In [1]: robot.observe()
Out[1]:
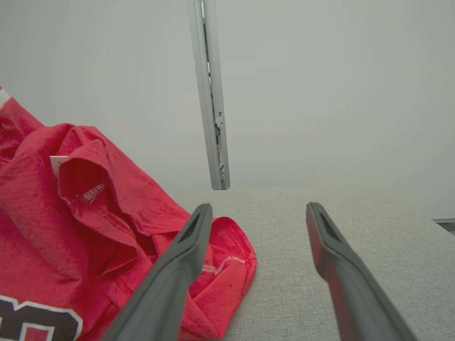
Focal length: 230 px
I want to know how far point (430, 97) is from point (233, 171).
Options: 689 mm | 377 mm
689 mm
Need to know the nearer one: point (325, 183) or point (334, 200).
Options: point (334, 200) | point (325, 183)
point (334, 200)
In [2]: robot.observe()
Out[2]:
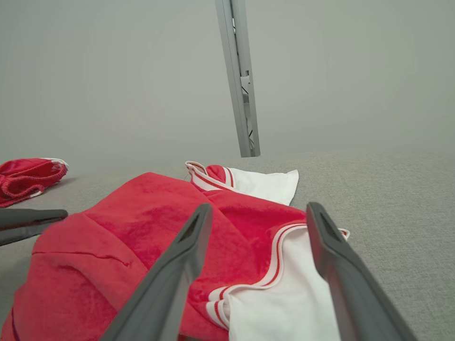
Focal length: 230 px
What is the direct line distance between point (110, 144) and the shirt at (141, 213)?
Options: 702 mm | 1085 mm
702 mm
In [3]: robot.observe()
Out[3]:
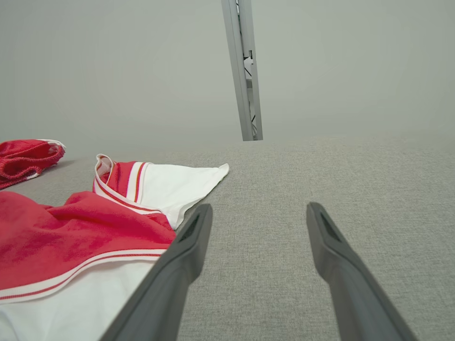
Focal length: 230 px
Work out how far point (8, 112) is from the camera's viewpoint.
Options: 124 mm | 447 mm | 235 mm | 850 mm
850 mm
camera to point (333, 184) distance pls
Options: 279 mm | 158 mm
279 mm
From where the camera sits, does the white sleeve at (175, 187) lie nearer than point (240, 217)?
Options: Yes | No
No
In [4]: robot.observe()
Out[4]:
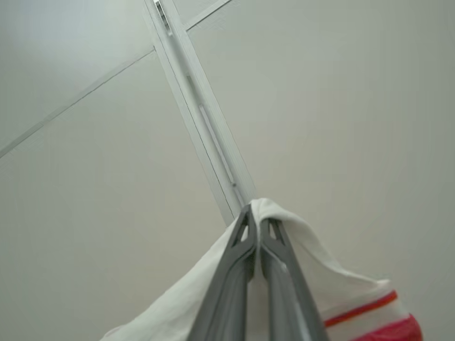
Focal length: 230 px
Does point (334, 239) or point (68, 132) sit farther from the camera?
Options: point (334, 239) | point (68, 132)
point (68, 132)
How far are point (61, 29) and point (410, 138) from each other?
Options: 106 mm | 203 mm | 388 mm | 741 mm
741 mm
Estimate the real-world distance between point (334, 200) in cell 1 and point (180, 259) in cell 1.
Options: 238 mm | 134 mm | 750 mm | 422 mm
422 mm
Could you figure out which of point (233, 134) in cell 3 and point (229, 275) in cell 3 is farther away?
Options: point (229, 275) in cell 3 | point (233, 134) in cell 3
point (233, 134) in cell 3
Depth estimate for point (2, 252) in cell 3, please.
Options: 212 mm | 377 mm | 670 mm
212 mm
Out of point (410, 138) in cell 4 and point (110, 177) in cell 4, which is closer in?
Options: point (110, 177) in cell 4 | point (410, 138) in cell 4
point (410, 138) in cell 4
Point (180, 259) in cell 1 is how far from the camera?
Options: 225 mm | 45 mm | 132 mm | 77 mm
77 mm
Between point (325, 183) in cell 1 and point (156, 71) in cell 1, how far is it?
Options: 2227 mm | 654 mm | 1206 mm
654 mm
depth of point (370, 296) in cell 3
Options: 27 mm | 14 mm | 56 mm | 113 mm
56 mm
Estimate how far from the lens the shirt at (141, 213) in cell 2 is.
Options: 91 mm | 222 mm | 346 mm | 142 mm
222 mm
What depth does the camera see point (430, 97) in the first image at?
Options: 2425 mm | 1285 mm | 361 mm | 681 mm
681 mm
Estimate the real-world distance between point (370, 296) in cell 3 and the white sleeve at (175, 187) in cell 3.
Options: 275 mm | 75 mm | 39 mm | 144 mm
275 mm
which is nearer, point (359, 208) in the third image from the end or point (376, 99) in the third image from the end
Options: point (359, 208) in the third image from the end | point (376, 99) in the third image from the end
point (359, 208) in the third image from the end
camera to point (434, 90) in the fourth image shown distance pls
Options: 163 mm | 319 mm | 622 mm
319 mm
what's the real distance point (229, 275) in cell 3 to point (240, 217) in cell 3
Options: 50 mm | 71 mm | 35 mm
71 mm
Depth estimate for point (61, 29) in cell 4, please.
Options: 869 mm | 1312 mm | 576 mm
576 mm
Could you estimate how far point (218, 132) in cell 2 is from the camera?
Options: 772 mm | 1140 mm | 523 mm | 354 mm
772 mm
